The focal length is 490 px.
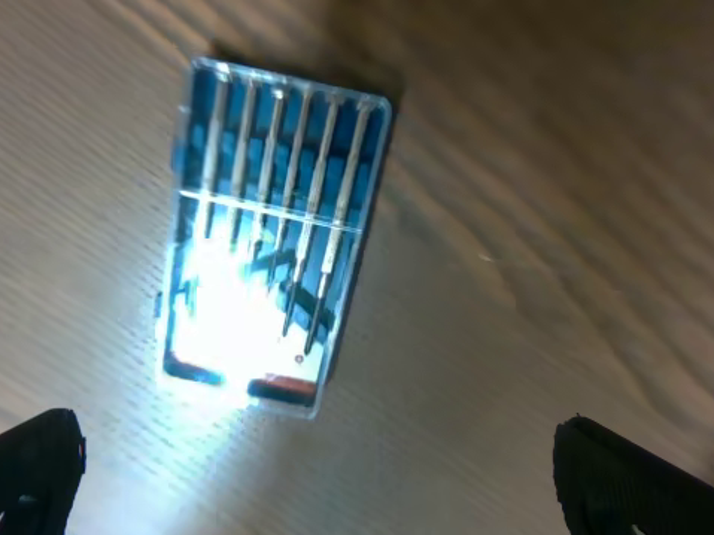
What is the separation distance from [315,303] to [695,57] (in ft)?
0.517

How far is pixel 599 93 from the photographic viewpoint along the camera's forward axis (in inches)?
6.82

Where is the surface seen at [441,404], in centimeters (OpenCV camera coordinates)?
(3.7, 6.1, 21.9)

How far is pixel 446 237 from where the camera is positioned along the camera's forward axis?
0.192 meters

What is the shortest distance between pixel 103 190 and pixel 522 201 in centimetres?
16.3

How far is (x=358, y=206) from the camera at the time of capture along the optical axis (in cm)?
18.1

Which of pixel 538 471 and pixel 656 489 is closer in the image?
pixel 656 489

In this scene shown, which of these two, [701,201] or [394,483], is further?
[394,483]

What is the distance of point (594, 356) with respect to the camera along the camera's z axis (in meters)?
0.210

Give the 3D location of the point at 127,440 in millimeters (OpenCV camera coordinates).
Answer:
(-113, 85, 228)

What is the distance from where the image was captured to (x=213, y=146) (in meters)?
0.172

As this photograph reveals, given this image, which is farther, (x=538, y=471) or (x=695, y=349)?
(x=538, y=471)

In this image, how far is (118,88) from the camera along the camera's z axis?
0.172 meters

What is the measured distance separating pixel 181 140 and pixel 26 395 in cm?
15.2

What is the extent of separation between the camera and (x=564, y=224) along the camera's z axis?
0.190m

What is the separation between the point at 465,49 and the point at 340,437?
0.170m

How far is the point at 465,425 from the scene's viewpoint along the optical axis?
0.223 metres

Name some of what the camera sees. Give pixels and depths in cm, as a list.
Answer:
- case (272, 237): 18.6 cm
